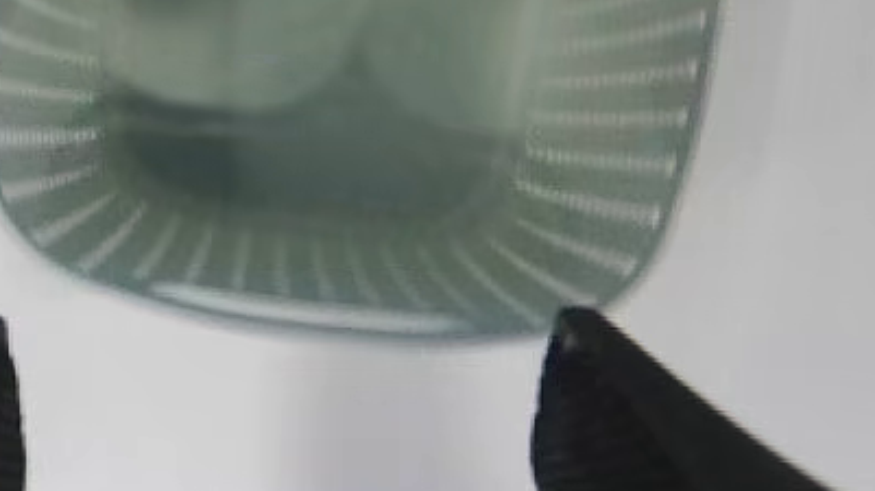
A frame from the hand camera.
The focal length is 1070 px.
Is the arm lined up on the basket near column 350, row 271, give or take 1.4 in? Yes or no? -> No.
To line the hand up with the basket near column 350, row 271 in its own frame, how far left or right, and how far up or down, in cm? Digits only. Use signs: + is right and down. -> (2.0, 6.9)
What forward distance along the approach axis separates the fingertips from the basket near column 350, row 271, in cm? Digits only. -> 12.3
